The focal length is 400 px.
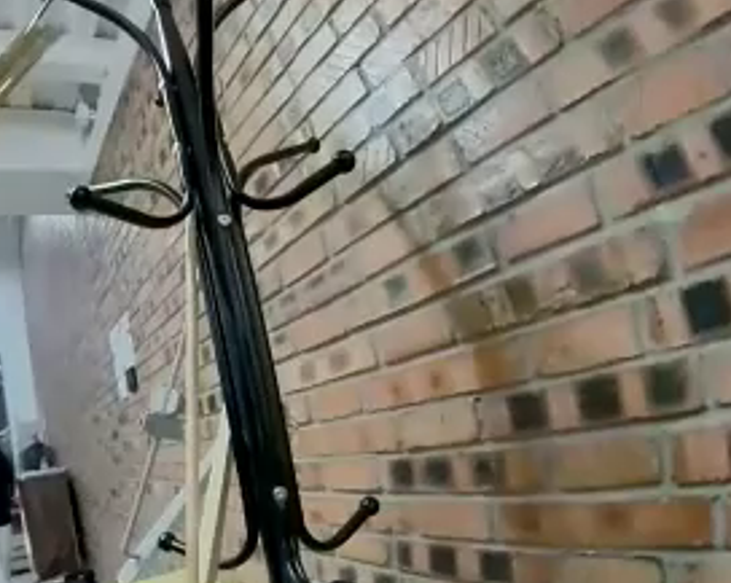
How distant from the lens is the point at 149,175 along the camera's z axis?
1182 millimetres

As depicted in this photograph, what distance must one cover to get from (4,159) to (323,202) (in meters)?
1.793

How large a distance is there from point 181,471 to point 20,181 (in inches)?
65.32

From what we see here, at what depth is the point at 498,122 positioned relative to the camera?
1.653 feet

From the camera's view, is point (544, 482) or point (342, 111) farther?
point (342, 111)

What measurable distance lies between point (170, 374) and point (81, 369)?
1.419m

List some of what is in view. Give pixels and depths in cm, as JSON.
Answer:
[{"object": "rack", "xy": [227, 337], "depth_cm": 34.0}]

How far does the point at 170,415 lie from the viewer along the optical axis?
1.253ft

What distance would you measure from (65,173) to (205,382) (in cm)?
151.2

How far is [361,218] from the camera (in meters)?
0.636

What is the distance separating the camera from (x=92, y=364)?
1798 millimetres

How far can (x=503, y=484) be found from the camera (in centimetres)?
47.3

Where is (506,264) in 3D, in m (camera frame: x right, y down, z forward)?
(0.158, -0.032, 0.498)

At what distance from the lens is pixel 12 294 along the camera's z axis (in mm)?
3942

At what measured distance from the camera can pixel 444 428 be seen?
532 mm

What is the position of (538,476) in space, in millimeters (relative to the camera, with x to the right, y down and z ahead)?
(205, 190, 450)

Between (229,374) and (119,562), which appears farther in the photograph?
(119,562)

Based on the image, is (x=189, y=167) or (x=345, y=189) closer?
(x=189, y=167)
